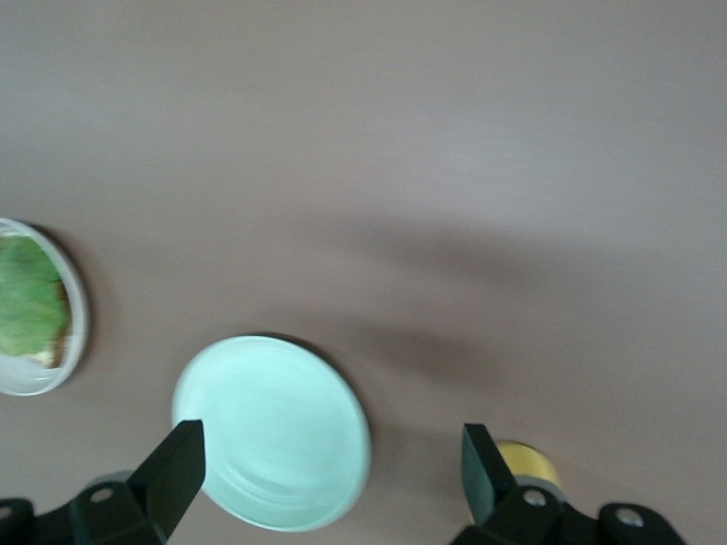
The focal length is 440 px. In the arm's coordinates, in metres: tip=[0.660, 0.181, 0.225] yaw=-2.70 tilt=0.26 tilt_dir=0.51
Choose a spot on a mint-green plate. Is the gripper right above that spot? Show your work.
Mint-green plate: at (286, 430)
Where the gripper would land: (419, 308)
Error right in the image ≈ -0.129 m
Error up in the image ≈ -0.127 m
Image right, in the arm's axes = (cos(yaw), sin(yaw)) = (cos(-2.70), sin(-2.70)) = (-0.904, -0.427)
Image up, in the arm's axes = (-sin(yaw), cos(yaw)) = (0.427, -0.904)
Move = error right × image right + error up × image up = -0.129 × (-0.904, -0.427) + (-0.127) × (0.427, -0.904) = (0.062, 0.170) m
Goal = tip + move = (0.660, 0.181) + (0.062, 0.170) = (0.722, 0.351) m
Length of the move = √(0.062² + 0.170²) = 0.181 m
Lined up (within 0.02 m)? 0.181 ≥ 0.02, so no
